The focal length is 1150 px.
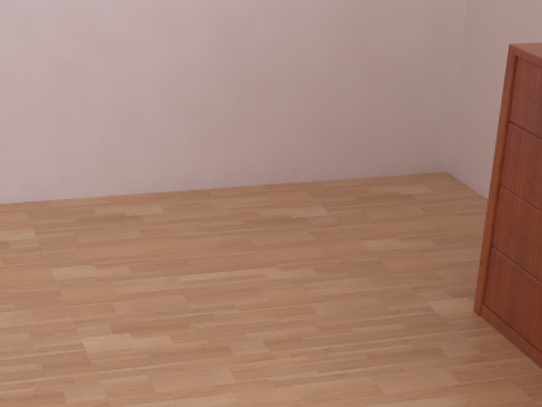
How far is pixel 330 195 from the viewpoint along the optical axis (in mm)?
3336

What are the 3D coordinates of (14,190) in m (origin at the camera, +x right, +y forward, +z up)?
(-0.70, 3.12, 0.04)

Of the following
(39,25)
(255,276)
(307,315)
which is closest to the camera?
(307,315)

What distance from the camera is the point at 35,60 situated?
9.90 ft

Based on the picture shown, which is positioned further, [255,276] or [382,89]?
[382,89]

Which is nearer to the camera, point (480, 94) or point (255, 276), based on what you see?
point (255, 276)

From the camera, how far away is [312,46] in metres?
3.28

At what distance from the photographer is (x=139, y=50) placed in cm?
311

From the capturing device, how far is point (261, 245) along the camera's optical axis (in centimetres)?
296

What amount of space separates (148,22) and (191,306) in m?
0.88

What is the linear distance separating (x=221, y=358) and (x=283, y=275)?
46 cm

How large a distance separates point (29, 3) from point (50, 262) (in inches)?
27.2

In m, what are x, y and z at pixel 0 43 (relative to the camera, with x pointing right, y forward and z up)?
(-0.71, 2.97, 0.42)

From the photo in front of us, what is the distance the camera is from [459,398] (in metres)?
2.30

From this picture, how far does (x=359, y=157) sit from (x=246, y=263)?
29.6 inches

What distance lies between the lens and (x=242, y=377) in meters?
2.32

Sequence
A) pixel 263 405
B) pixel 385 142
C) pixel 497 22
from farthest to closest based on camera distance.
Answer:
pixel 385 142, pixel 497 22, pixel 263 405

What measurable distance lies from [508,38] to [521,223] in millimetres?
900

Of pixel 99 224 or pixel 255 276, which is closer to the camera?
pixel 255 276

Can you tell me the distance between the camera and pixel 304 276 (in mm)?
2800

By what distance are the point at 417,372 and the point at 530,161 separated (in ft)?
1.61

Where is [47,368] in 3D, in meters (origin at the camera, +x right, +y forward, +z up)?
(-0.45, 2.30, -0.33)

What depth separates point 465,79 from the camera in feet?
11.3
